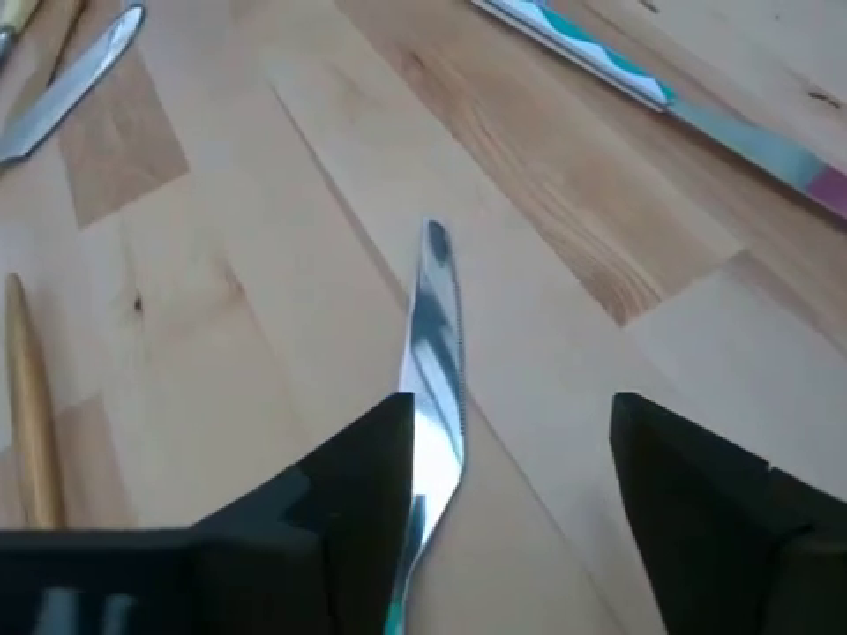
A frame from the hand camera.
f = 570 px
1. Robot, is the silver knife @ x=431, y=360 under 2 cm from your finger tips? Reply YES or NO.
NO
